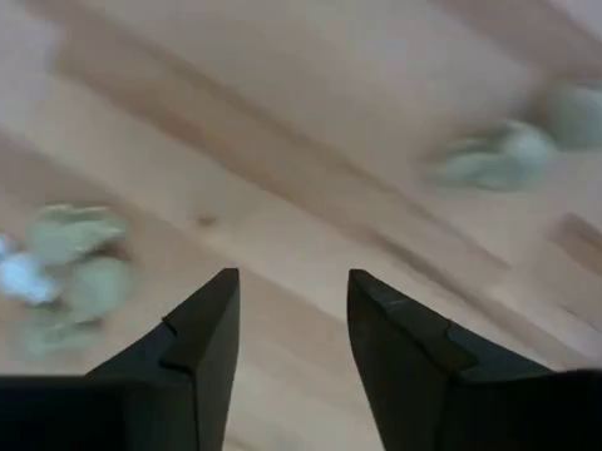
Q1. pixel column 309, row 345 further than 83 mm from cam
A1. yes

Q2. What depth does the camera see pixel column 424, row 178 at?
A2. approx. 149 mm

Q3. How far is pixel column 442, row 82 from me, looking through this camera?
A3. approx. 135 mm

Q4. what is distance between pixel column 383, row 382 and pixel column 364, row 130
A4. approx. 86 mm

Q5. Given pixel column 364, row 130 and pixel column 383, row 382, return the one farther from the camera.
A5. pixel column 364, row 130

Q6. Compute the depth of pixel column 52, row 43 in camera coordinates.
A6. approx. 127 mm

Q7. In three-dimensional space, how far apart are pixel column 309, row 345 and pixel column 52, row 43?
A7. approx. 152 mm

